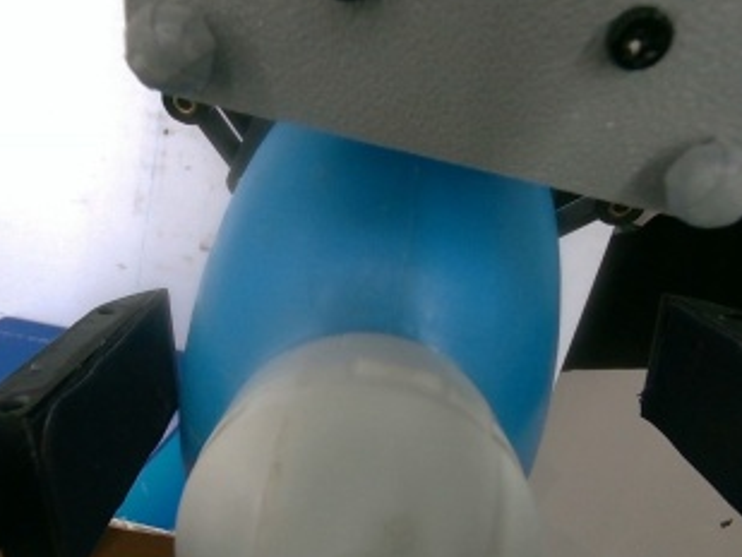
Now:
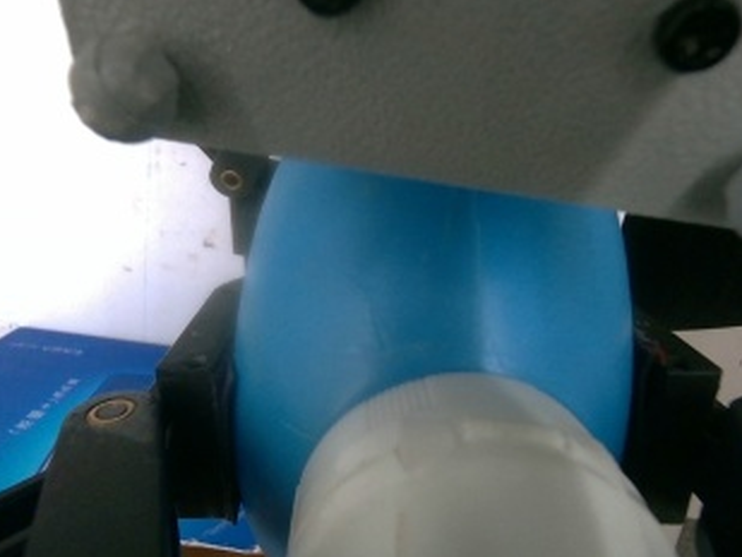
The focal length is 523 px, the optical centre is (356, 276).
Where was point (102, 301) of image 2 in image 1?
[92, 296]
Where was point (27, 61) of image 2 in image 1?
[45, 55]
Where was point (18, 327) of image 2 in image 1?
[3, 317]
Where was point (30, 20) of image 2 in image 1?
[52, 16]
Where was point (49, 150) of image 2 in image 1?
[56, 142]
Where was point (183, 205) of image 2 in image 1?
[184, 208]
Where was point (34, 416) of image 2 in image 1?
hidden
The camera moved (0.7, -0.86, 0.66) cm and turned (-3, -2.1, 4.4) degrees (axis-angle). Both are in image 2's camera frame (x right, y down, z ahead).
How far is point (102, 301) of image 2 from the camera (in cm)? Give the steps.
In image 1: (92, 296)
Lens distortion: small
Without the rotation = (92, 296) rotated by (3, 2.1, -4.4) degrees = (117, 288)
Shift in x = 117 - 102 = 15 px
Pixels from centre = 117 - 356 = -239 px
Depth = (focal length * move right - pixels from centre * move ahead) / shift = (523 * 0.7 - (-239) * 0.66) / 15 = (366.1 - (-157.74)) / 15 = 523.84 / 15 = 34.9 cm
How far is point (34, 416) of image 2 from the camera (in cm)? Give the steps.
In image 1: hidden, so can't triangulate
Estimated depth: about 26.4 cm
